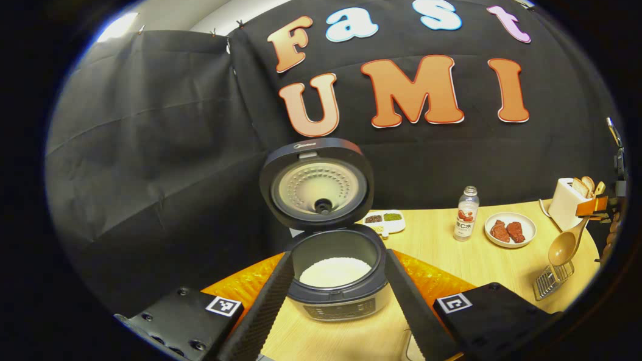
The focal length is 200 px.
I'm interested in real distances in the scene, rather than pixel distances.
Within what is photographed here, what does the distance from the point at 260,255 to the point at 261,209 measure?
0.338m

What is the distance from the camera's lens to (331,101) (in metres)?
0.771

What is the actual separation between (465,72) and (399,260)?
0.763m

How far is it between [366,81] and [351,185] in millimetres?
528

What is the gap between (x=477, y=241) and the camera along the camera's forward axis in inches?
17.89

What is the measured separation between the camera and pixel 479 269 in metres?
0.351

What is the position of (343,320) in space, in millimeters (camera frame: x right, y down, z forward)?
(40, 356, 324)

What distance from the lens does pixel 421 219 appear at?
0.683 m

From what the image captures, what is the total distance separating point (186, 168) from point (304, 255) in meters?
0.612

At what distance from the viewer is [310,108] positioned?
83.8 cm

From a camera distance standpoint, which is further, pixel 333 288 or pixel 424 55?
pixel 424 55

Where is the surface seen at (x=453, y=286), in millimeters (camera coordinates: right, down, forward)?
(72, 70, 75)

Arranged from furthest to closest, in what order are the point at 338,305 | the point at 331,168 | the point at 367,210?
1. the point at 367,210
2. the point at 331,168
3. the point at 338,305

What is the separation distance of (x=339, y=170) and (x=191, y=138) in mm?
712

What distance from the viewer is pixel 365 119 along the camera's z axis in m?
0.732

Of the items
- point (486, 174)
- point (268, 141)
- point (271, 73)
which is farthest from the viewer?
point (268, 141)

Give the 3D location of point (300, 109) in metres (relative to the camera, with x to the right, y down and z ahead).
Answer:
(-0.103, -0.381, 0.870)

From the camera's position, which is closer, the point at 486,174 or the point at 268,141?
the point at 486,174

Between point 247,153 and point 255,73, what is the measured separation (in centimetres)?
53.1

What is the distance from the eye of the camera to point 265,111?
99.5 centimetres

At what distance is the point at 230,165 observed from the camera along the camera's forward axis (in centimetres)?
87.2

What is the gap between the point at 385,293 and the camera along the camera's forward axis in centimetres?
28.8
